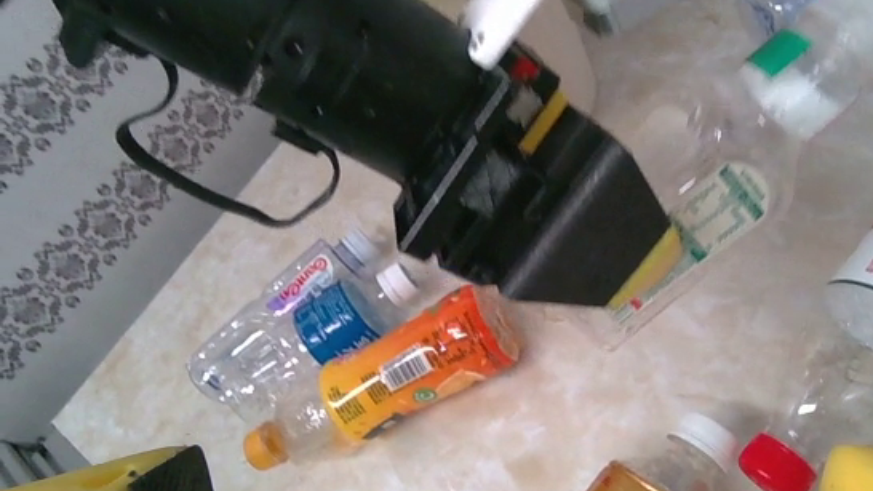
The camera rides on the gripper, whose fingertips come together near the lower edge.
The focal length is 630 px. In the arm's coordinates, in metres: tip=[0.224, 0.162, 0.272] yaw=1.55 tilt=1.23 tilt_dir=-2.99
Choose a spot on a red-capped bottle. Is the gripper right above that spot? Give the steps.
Red-capped bottle: pixel (801, 442)
Going straight down, the gripper lands: below the picture
Offset right in the picture ≈ 0.039 m
Offset up in the picture ≈ 0.091 m
Picture right, in the arm's axes = (cos(yaw), sin(yaw)) = (cos(1.55), sin(1.55)) = (0.021, 1.000)
Picture up, in the arm's axes = (-sin(yaw), cos(yaw)) = (-1.000, 0.021)
Move = offset right · picture right + offset up · picture up = 0.039 · (0.021, 1.000) + 0.091 · (-1.000, 0.021) = (-0.090, 0.041) m
New position = tip + move = (0.224, 0.162) + (-0.090, 0.041) = (0.134, 0.203) m
Length of the move = √((-0.090)² + 0.041²) = 0.099 m
Lined up (within 0.02 m)? 0.099 ≥ 0.02, so no
